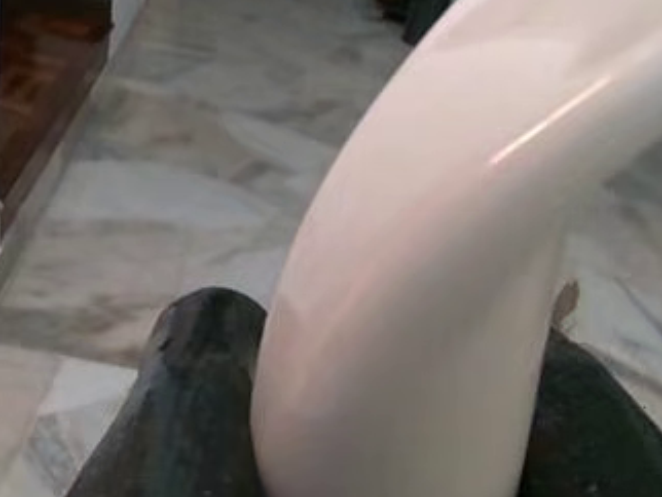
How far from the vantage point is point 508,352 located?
57 mm

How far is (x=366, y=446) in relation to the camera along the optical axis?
57 mm

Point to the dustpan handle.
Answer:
(443, 352)

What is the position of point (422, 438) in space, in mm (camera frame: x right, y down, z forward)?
(6, 13, 57)

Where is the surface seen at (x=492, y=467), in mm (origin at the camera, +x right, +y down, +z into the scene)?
(12, 16, 61)

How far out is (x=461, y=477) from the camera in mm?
60

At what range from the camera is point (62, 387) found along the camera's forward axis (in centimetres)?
116.5

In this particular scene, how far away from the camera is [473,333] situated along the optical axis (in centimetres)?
5.6

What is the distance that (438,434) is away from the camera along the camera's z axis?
0.057 meters

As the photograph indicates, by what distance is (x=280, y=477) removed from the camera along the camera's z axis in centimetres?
6.1

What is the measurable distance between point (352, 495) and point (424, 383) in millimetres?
10

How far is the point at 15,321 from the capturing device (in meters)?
1.256
